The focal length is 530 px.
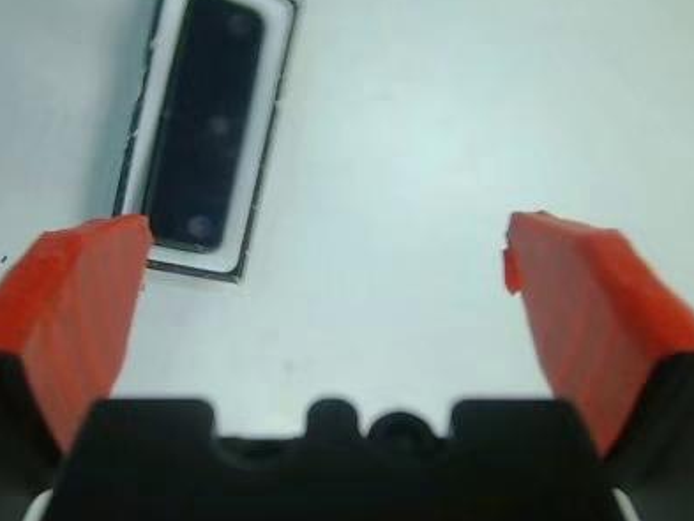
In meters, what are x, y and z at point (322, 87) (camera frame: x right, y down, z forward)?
(-0.011, -0.073, 0.224)

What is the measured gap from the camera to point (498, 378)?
0.906 feet

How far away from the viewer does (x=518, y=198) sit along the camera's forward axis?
0.885 feet

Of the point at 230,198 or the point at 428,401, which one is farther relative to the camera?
the point at 428,401

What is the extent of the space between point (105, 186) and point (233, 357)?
0.278 ft

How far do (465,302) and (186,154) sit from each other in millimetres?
151

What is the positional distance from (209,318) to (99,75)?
10.0 centimetres

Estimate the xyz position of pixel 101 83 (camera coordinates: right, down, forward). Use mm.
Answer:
(-89, -64, 190)

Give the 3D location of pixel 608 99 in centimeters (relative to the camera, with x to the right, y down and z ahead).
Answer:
(13.7, -8.5, 28.6)

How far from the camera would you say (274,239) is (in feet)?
0.73

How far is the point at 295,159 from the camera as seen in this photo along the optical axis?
0.22 meters

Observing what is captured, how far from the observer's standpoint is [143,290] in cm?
20.3

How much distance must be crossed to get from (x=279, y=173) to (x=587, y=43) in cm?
17.7

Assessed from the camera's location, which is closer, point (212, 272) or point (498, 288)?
point (212, 272)

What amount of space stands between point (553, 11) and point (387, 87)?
100mm

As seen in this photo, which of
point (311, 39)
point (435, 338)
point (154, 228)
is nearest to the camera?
point (154, 228)

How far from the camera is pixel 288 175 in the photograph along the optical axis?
0.22 metres

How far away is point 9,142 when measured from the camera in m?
0.18

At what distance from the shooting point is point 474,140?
256 mm

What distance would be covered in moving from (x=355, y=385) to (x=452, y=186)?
0.10 metres

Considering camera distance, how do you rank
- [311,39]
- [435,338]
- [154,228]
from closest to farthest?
[154,228], [311,39], [435,338]

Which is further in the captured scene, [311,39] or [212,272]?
[311,39]

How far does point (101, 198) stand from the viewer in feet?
0.64
